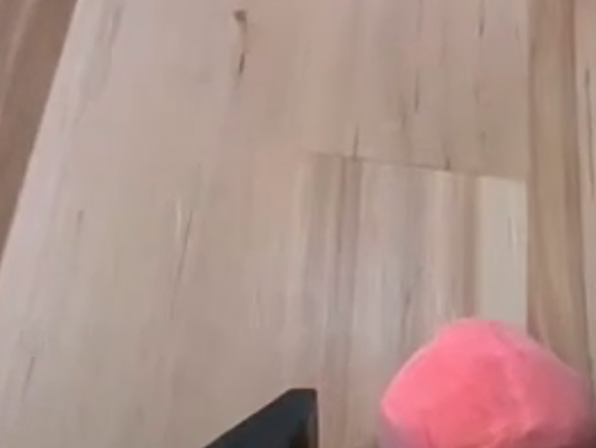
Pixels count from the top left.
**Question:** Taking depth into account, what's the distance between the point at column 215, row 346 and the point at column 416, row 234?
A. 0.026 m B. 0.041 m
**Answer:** B.

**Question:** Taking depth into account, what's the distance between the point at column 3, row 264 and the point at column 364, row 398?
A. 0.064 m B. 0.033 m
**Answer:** A.

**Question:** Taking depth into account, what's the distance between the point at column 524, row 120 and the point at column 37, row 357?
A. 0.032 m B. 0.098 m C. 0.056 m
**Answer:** B.

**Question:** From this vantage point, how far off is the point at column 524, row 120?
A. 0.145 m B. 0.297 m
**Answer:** A.

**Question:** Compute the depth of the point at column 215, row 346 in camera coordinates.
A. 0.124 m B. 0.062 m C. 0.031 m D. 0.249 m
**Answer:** A.

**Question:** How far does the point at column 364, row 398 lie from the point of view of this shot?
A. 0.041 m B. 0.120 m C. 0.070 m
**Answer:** B.

